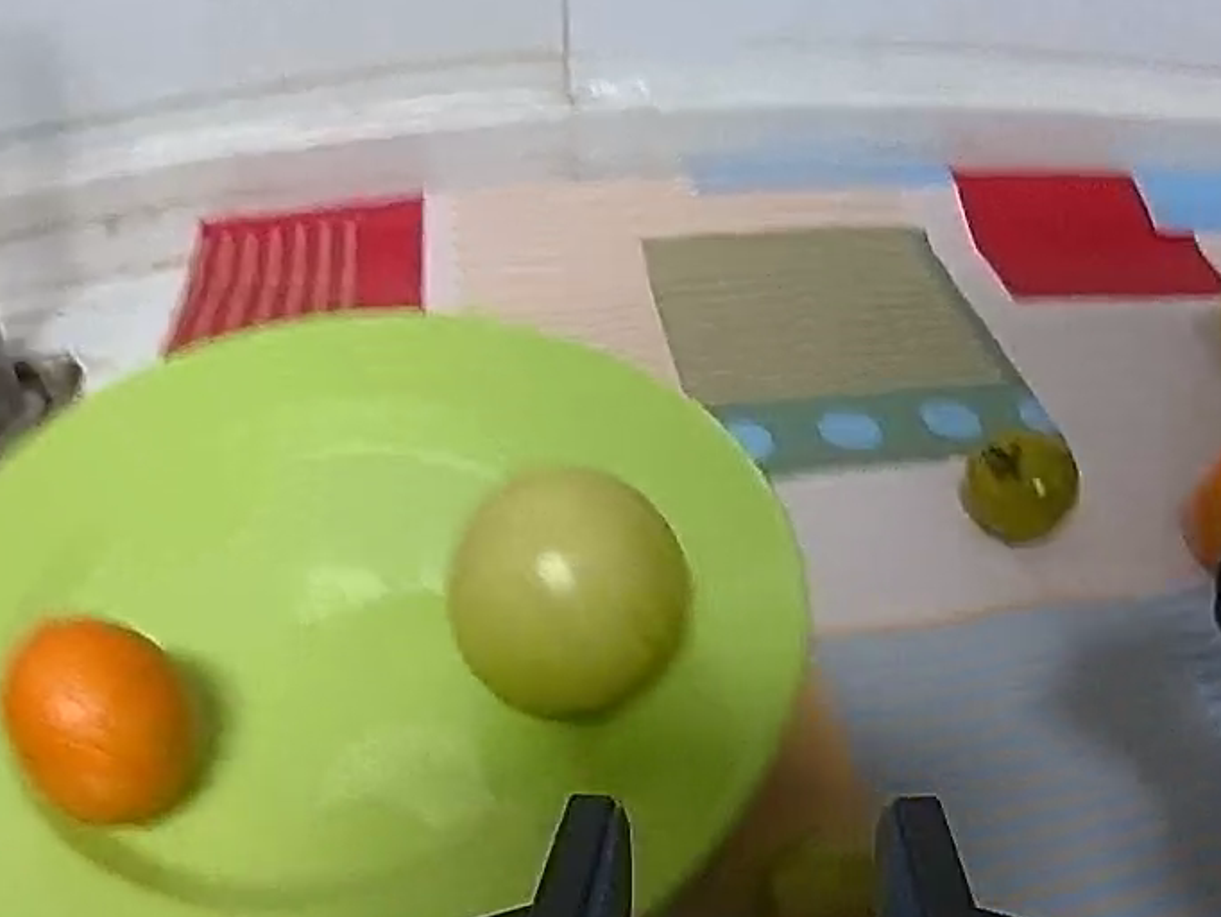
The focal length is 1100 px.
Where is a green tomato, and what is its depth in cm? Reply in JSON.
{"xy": [570, 588], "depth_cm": 20.6}
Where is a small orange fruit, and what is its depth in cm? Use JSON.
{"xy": [93, 702], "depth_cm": 17.7}
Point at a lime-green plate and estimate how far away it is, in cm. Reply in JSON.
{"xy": [262, 500], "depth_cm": 27.1}
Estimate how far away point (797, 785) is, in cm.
22.6
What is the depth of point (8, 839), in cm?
17.7
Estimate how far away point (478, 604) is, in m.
0.21
